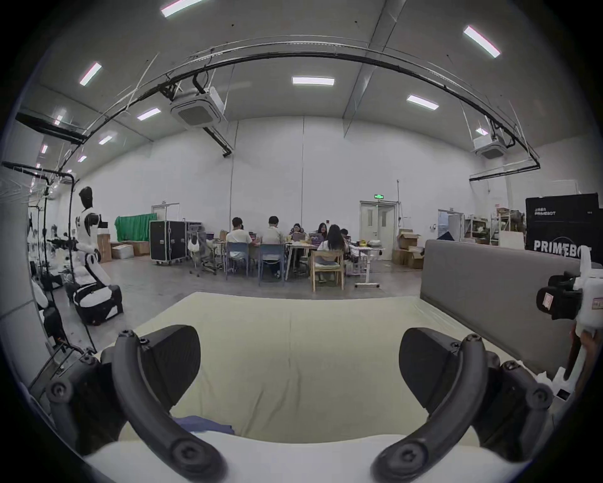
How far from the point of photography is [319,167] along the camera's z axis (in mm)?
6006

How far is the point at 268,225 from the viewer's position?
6.175m

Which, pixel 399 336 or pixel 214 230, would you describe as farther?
pixel 214 230

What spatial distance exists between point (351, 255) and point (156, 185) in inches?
334.04

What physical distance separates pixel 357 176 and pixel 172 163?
7.690 m

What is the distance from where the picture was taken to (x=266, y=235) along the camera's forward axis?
327.3 cm

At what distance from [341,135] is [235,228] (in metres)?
5.317

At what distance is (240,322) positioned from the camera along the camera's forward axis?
3.219ft

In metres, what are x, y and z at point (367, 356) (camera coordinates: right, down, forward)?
(0.303, 0.524, 0.676)

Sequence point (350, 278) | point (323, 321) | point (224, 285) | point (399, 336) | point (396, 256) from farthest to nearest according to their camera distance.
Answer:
point (396, 256) → point (350, 278) → point (224, 285) → point (323, 321) → point (399, 336)

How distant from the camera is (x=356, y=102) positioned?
402.6cm

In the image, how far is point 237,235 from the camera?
3412 millimetres

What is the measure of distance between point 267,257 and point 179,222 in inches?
140.16

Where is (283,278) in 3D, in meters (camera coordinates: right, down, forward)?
(-0.364, 0.733, 3.575)

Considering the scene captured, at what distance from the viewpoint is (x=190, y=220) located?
20.238ft

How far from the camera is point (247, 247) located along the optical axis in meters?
3.530

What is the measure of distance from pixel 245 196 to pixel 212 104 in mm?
3851

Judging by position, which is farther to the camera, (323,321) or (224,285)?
(224,285)

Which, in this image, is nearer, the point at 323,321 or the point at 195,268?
the point at 323,321

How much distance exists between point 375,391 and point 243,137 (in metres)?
7.547

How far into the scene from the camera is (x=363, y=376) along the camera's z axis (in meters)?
0.550

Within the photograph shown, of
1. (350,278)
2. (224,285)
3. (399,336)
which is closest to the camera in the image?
(399,336)

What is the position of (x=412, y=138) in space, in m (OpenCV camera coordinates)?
(4.731, -4.445, 5.840)
